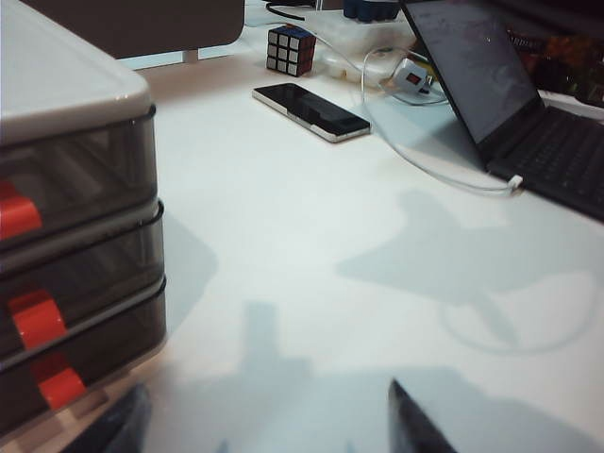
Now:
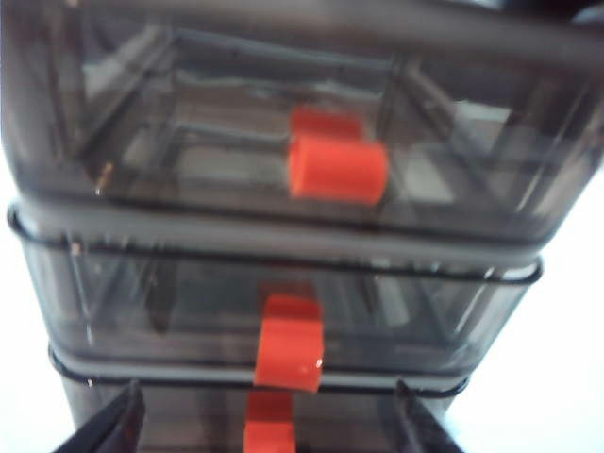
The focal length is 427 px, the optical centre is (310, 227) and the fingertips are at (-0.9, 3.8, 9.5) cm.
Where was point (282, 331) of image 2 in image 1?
[27, 317]
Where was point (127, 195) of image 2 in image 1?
out of view
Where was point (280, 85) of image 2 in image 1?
out of view
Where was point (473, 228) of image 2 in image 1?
[118, 205]
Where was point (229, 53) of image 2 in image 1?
out of view
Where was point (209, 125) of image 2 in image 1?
out of view
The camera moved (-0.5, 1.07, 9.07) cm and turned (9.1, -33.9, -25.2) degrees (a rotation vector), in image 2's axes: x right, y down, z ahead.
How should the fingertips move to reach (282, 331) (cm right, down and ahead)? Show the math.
In image 1: (27, 317)
Lens distortion: small, but there's too little parallax to triangulate reliably
Depth: about 10.6 cm
Right of the camera = (x - centre x) * depth / focal length = (282 - 310) * 10.6 / 427 = -0.7 cm
Down from the camera = (y - centre y) * depth / focal length = (331 - 227) * 10.6 / 427 = 2.6 cm
Offset = (right, down, depth) - fingertips = (-0.7, 2.6, 10.6) - (-0.9, 3.8, 9.5) = (0.2, -1.2, 1.1) cm
Between the fingers? no
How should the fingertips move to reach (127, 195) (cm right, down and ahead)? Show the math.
In image 1: out of view, so can't triangulate
Depth: about 9.2 cm
Right of the camera = (x - centre x) * depth / focal length = (127 - 310) * 9.2 / 427 = -3.9 cm
Down from the camera = (y - centre y) * depth / focal length = (195 - 227) * 9.2 / 427 = -0.7 cm
Offset = (right, down, depth) - fingertips = (-3.9, -0.7, 9.2) - (-0.9, 3.8, 9.5) = (-3.0, -4.5, -0.3) cm
Between the fingers? no
